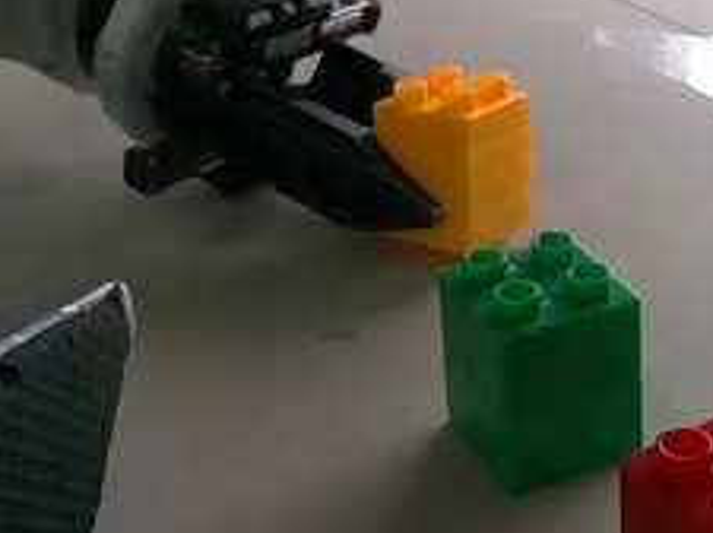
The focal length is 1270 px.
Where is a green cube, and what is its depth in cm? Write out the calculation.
Location: (537, 322)
Endpoints: (535, 240), (551, 480)
Apparent span = sqrt((551 - 535)^2 + (480 - 240)^2) = 241 px
Physical span: about 4.8 cm
Depth = focal length * physical span / apparent span = 1270 * 4.8 / 241 = 25.3 cm
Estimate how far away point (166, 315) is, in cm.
31.8
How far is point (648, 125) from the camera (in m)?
0.41
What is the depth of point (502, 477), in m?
0.25
